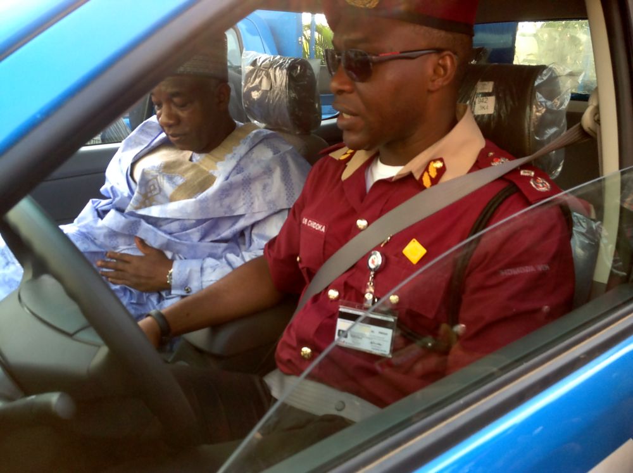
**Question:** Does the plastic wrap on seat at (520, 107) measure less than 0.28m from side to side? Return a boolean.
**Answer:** true

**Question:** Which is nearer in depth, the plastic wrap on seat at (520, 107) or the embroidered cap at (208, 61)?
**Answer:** That would be the plastic wrap on seat.

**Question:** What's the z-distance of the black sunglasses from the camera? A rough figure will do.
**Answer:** I'd estimate 1.5m.

